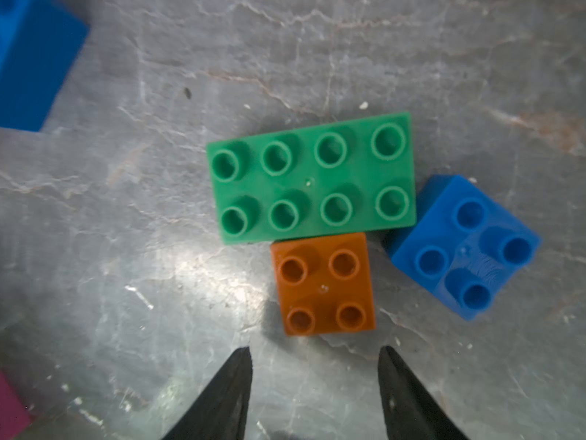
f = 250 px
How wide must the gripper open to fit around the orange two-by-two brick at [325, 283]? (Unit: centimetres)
Just about 3.1 cm.
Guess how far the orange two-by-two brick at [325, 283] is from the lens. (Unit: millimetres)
80 mm from the camera.
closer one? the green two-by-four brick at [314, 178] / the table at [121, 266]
The green two-by-four brick.
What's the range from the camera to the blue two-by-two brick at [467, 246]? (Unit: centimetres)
Maybe 7.4 cm.
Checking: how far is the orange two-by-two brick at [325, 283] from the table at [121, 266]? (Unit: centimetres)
The distance is about 9.6 cm.
